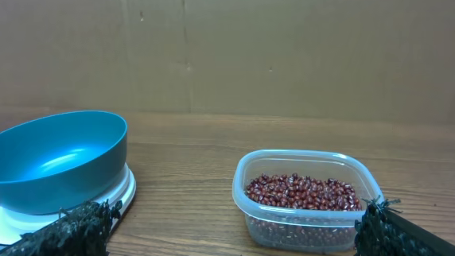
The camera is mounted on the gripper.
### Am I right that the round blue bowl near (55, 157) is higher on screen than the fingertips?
Yes

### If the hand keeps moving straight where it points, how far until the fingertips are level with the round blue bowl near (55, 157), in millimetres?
246mm

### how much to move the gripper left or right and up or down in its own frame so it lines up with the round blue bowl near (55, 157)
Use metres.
Left 0.270m / down 0.133m

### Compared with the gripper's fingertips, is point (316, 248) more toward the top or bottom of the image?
Bottom

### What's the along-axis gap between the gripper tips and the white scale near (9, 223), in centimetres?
14.2cm

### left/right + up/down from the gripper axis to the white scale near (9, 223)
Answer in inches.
Left 10.2in / down 6.1in

